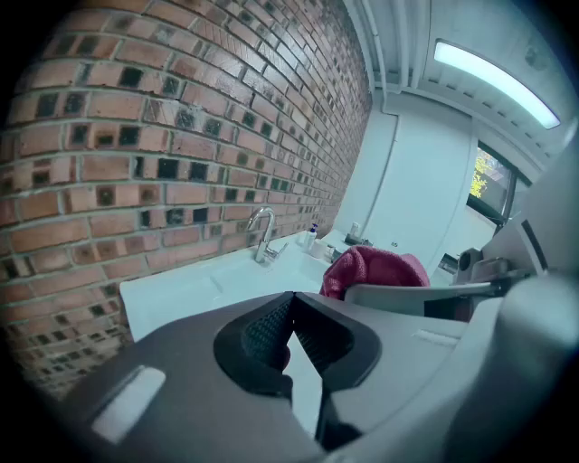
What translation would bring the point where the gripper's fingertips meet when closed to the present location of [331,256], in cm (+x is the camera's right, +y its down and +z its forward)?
(24.3, 11.7, 71.7)

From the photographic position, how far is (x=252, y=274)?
509mm

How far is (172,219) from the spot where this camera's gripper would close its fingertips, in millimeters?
372

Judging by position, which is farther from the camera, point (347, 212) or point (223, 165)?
point (347, 212)

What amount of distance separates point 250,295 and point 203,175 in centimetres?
39.7

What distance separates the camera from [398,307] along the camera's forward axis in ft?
0.210

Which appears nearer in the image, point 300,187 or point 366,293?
point 366,293

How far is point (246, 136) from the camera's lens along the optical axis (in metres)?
0.356

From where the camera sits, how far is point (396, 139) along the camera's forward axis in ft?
4.166

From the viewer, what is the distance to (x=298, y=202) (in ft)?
2.606

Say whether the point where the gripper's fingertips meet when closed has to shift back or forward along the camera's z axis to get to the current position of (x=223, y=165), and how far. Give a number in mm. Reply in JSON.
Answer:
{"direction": "forward", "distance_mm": 235}

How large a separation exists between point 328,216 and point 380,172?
0.890 metres

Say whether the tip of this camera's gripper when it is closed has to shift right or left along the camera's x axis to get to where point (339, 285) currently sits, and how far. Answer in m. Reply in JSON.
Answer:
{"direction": "right", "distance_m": 0.032}

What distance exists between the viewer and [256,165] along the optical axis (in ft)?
1.446

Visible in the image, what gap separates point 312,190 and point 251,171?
528 millimetres

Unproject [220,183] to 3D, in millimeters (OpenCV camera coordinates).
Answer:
(-209, -136, 364)

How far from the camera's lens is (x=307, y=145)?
616 mm

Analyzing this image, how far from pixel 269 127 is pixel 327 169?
631mm

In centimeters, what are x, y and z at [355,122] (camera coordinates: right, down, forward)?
(61.3, -101.8, 103.1)

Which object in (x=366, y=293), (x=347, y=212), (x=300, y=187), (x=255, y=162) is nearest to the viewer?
(x=366, y=293)

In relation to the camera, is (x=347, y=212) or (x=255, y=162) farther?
(x=347, y=212)

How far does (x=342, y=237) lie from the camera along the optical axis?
150.2cm

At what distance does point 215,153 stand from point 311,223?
3.045 feet

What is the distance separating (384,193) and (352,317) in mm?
1853

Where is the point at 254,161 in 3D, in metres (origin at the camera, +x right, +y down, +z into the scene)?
(-0.125, -0.231, 0.427)

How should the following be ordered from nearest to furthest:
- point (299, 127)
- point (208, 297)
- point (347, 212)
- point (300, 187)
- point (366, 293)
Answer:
point (366, 293) < point (208, 297) < point (299, 127) < point (300, 187) < point (347, 212)

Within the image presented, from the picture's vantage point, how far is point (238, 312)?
73mm
